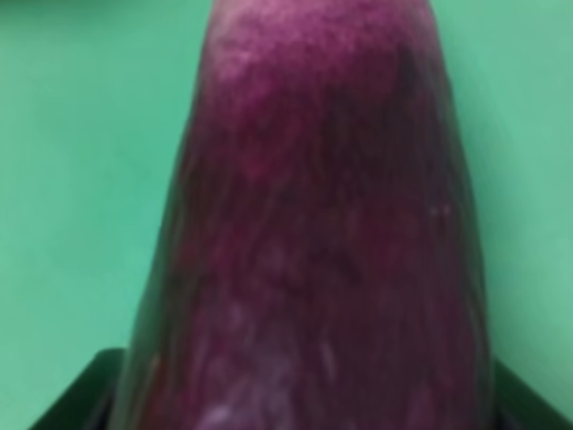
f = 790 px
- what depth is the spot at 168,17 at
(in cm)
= 21.0
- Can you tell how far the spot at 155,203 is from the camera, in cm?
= 19.3
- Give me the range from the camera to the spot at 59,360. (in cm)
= 17.9
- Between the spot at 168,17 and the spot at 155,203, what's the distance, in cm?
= 5.2
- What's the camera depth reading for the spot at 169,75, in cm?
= 20.5
